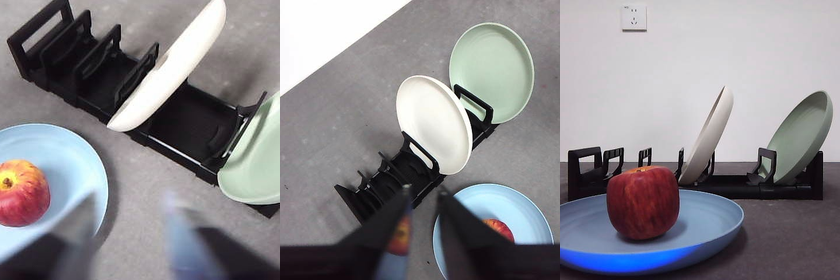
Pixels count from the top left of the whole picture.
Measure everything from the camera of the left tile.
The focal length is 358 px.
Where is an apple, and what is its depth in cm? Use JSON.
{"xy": [14, 192], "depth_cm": 37.5}
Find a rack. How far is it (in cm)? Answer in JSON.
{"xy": [83, 59], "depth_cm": 46.2}
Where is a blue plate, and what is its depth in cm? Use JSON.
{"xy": [72, 164], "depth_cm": 46.3}
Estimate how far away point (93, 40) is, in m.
0.568
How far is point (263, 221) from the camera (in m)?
0.428
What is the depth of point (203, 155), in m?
0.468
